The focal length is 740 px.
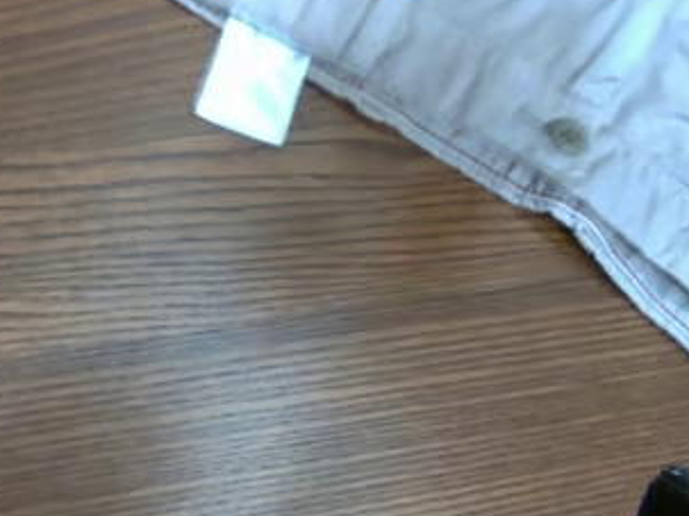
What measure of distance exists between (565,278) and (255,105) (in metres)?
0.143

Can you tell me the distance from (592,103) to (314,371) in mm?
163

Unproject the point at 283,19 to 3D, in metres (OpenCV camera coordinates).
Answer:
(-0.026, -0.098, 0.300)

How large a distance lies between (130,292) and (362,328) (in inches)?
3.39

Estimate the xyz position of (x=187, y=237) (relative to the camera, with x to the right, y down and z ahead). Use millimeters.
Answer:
(-58, -8, 269)

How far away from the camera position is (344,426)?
0.269 m

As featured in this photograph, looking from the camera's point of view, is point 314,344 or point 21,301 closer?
point 21,301

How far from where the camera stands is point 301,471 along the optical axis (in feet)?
0.857

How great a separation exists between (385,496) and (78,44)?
8.03 inches

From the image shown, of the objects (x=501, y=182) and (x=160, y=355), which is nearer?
(x=160, y=355)

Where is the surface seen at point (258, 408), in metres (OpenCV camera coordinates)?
(-0.031, 0.053, 0.262)

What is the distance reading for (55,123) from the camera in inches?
10.47

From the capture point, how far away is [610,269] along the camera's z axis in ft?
1.018

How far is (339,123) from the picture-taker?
0.970 feet

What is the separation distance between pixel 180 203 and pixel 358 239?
0.069 metres

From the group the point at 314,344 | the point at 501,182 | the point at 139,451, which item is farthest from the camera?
the point at 501,182

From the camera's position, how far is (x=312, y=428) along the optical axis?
26.6cm

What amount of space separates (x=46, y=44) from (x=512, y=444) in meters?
0.233

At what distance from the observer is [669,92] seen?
13.13 inches

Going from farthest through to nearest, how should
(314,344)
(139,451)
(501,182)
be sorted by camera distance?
(501,182)
(314,344)
(139,451)

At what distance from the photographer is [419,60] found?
1.019 ft

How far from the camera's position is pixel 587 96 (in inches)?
12.44
